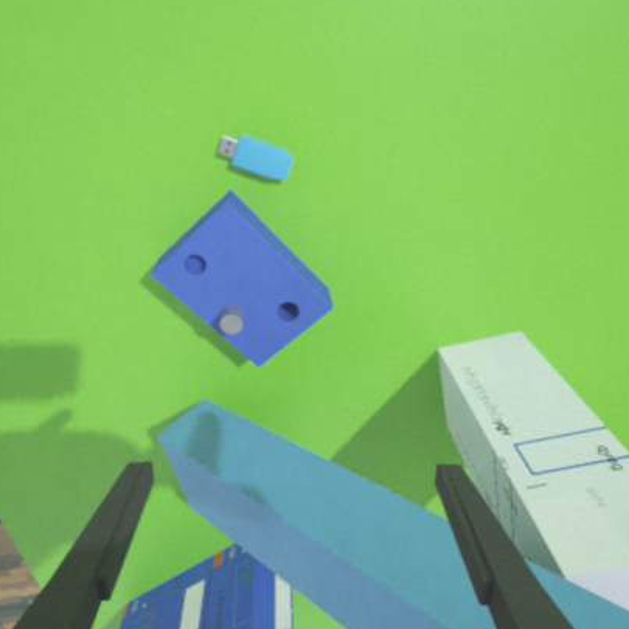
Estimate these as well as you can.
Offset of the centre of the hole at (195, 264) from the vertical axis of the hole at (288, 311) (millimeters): 47
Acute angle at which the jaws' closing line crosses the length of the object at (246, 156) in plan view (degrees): 20
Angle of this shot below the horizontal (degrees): 61
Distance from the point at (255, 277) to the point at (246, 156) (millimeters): 52
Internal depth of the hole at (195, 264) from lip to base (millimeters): 6
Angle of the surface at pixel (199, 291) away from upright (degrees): 90
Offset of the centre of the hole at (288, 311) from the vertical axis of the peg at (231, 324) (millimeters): 25
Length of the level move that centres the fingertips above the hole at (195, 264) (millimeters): 39
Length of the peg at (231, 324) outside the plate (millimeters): 10
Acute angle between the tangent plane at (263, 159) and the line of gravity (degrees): 90
